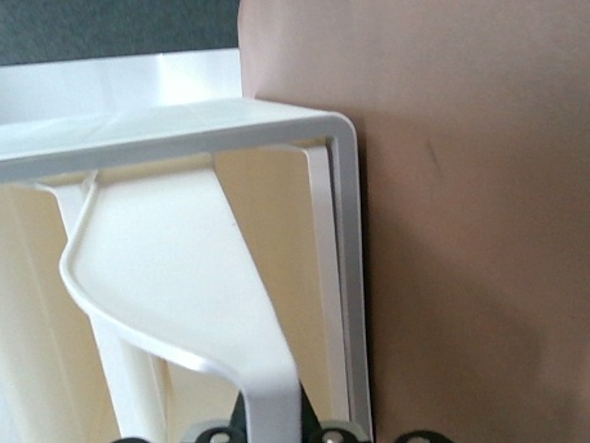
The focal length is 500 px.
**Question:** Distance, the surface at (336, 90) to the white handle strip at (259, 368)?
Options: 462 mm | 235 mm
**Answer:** 235 mm

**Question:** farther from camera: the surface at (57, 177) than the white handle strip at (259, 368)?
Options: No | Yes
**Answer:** Yes

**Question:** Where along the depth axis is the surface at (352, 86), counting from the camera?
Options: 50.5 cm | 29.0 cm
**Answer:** 29.0 cm

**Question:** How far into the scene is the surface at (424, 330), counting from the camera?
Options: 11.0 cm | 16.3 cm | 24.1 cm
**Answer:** 24.1 cm

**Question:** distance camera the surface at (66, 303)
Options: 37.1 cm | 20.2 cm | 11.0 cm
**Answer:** 37.1 cm

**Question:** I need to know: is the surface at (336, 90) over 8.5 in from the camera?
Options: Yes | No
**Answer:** Yes

